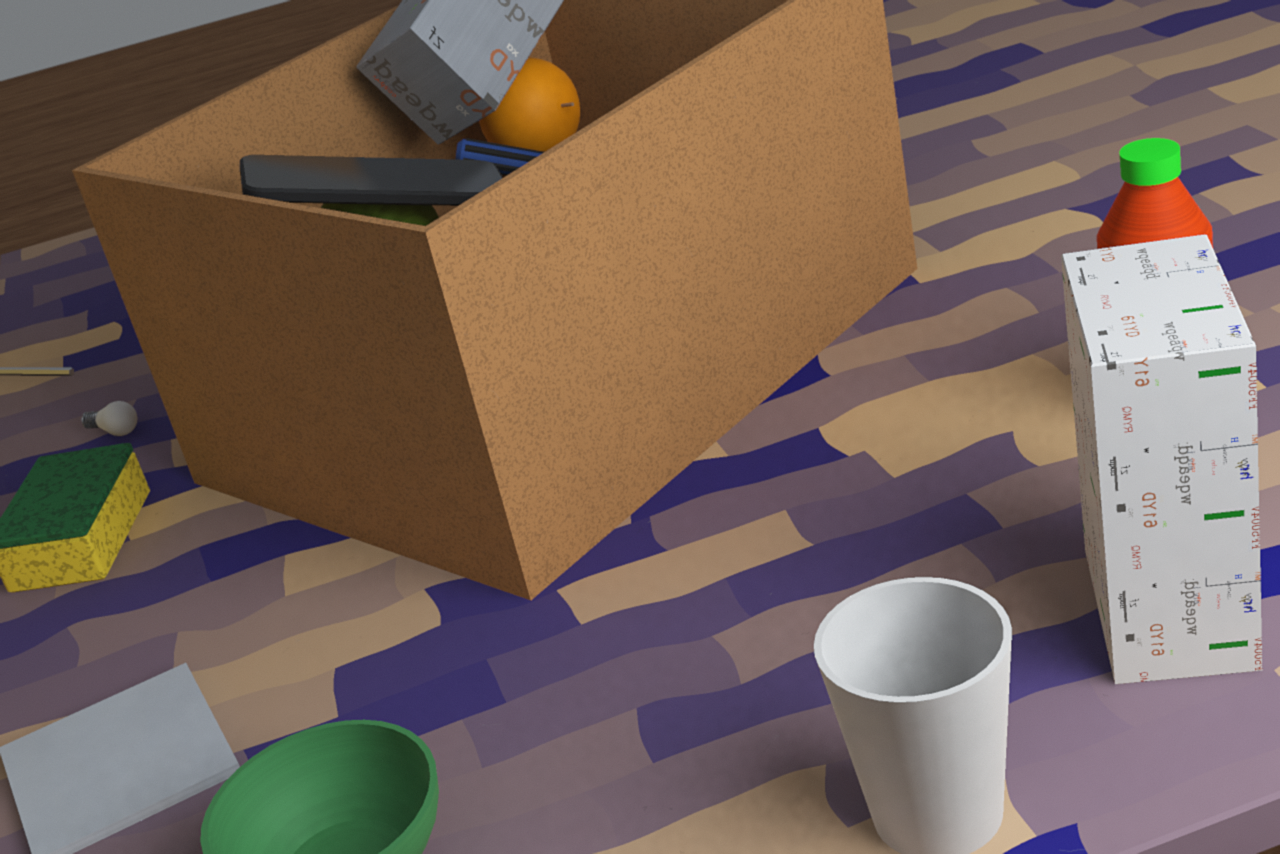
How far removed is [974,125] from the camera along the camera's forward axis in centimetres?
136.3

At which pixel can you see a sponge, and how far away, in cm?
(70,517), 103.0 cm

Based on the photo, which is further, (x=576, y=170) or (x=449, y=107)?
(x=449, y=107)

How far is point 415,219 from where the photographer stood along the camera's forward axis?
3.338ft

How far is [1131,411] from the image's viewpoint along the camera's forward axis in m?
0.71

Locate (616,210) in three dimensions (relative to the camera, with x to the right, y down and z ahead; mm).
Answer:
(-13, -116, 923)

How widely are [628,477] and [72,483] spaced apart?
35.5cm

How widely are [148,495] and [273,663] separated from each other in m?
0.24

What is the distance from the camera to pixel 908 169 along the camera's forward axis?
1.32 meters

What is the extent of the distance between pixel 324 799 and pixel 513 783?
0.09 metres

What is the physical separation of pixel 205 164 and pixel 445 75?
0.524 ft

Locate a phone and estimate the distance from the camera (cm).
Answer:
(365, 179), 99.5 cm

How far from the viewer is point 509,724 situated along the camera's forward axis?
84.4 cm

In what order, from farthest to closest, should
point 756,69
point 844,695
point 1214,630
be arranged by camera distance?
point 756,69 → point 1214,630 → point 844,695

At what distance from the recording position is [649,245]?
949mm

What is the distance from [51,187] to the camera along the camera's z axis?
4218 mm

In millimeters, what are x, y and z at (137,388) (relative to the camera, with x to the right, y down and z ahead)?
(-364, -28, 1254)

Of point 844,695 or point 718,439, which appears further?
point 718,439

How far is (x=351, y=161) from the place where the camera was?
1.03 m
